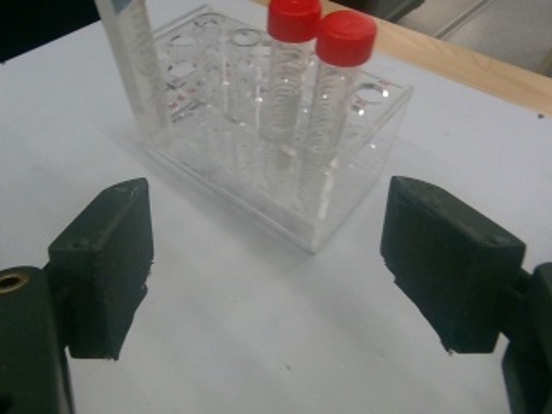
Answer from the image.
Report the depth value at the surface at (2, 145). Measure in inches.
That's 10.4 in.
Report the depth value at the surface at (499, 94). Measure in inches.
That's 14.5 in.
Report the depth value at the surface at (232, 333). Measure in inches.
That's 7.6 in.
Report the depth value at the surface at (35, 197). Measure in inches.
That's 9.3 in.
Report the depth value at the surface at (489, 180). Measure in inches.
That's 10.6 in.
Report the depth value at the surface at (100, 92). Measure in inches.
That's 12.2 in.
